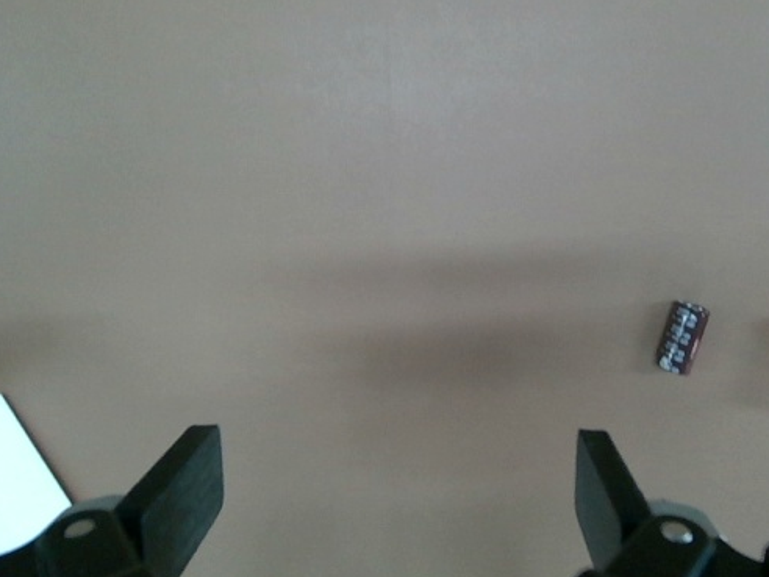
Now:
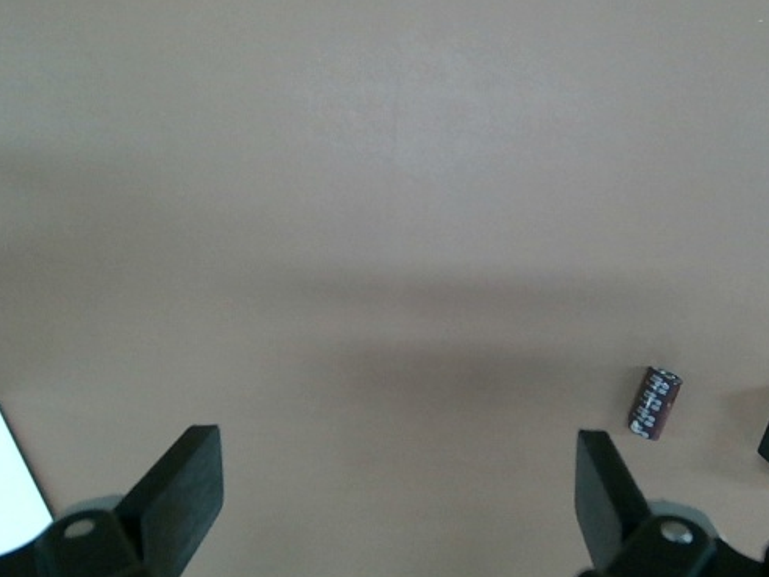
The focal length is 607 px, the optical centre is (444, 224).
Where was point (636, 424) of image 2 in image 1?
[666, 360]
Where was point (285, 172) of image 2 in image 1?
[276, 130]
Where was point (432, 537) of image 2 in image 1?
[464, 493]
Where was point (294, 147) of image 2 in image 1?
[284, 102]
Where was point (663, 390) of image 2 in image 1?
[691, 323]
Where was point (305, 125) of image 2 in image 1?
[293, 78]
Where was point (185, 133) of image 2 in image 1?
[167, 98]
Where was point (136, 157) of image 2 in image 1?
[119, 127]
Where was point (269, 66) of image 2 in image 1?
[249, 18]
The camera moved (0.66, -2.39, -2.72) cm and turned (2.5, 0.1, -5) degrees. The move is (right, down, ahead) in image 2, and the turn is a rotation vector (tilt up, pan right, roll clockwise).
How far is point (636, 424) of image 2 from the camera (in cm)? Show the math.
Same point in image 1: (666, 360)
Lens distortion: small
Without the rotation = (666, 360) rotated by (-2.5, -0.1, 5) degrees = (653, 407)
Shift in x = 653 - 636 = 17 px
Pixels from centre = 653 - 444 = 209 px
Depth = (focal length × move right - pixels from centre × move ahead) / shift = (607 × 0.66 - 209 × (-2.72)) / 17 = (400.62 - (-568.48)) / 17 = 969.1 / 17 = 57.0 cm
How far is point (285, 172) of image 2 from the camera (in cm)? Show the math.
Same point in image 1: (276, 130)
Lens distortion: small
Without the rotation = (276, 130) rotated by (-2.5, -0.1, 5) degrees = (284, 143)
Shift in y = 143 - 172 = -29 px
Pixels from centre = 143 - 224 = -81 px
Depth = (focal length × move down - pixels from centre × move ahead) / shift = (607 × (-2.39) - (-81) × (-2.72)) / (-29) = (-1450.73 - 220.32) / (-29) = -1671.05 / (-29) = 57.6 cm
